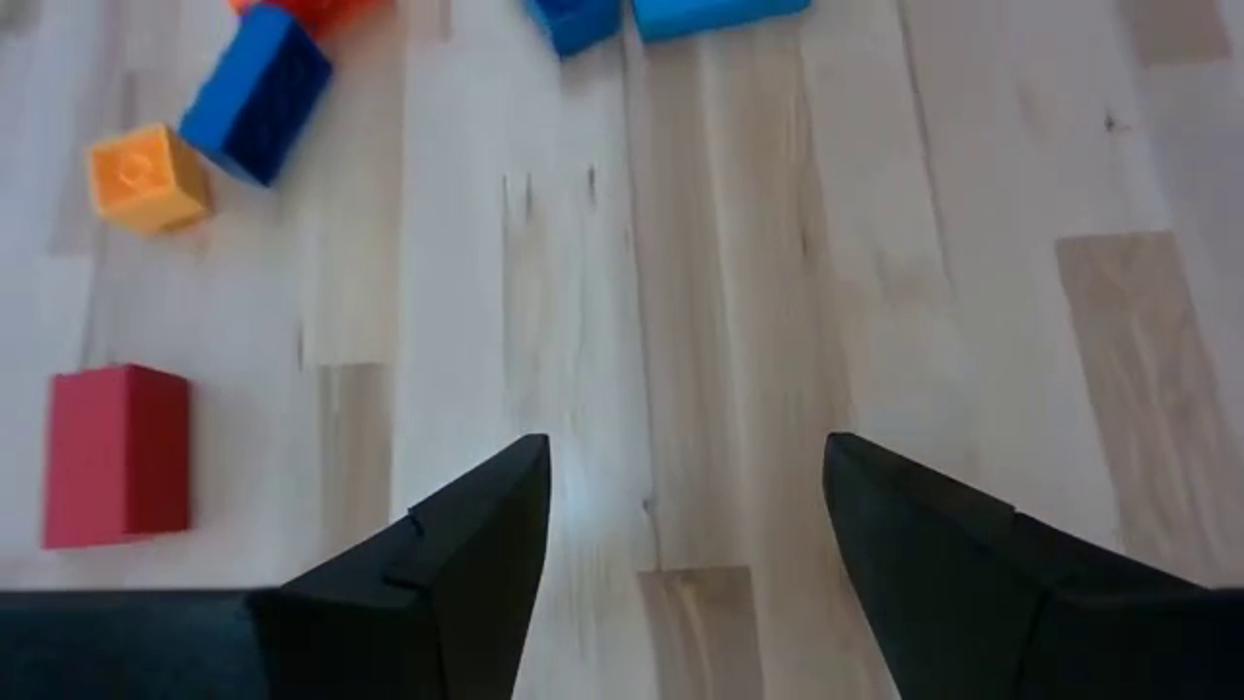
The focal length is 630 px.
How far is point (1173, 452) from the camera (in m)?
0.224
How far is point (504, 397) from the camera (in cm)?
24.2
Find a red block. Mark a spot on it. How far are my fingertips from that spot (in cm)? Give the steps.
Where the fingertips would meet: at (686, 466), depth ≈ 11.0 cm
Red block: at (117, 454), depth ≈ 21.4 cm
Ahead = object depth - fingertip depth = 21.4 - 11.0 = 10.4 cm
Right of the fingertips ≈ -18.5 cm
Down from the fingertips ≈ 1.4 cm
Distance = √(ahead² + right² + down²) = √(10.4² + (-18.5)² + 1.4²) = 21.3 cm
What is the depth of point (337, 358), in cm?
24.9
